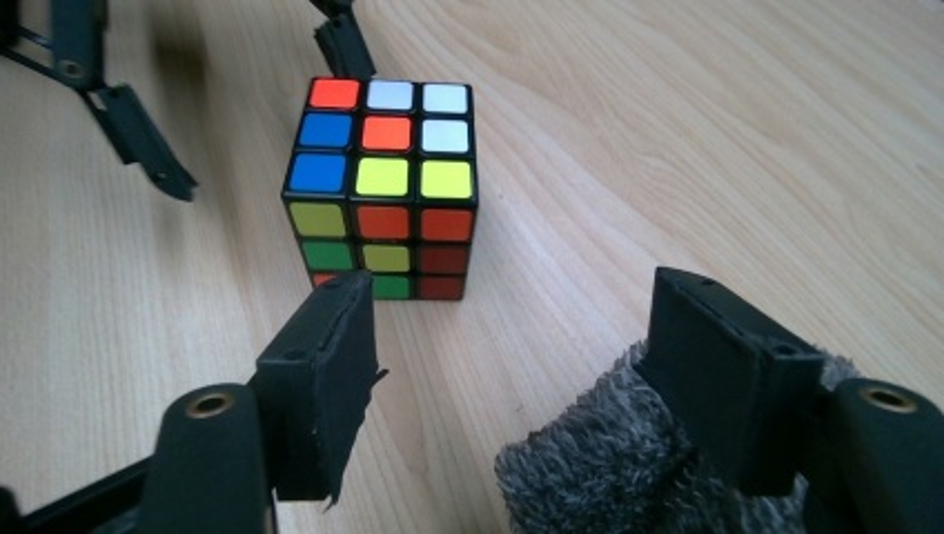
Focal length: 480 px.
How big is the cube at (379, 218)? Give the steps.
True span ≈ 7.5 cm
Opposite edges: (377, 296), (384, 81)
Span in the image = √((384 - 377)² + (296 - 81)²) = 215 px
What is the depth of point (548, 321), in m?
0.18
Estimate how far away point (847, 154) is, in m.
0.25
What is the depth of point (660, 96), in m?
0.27
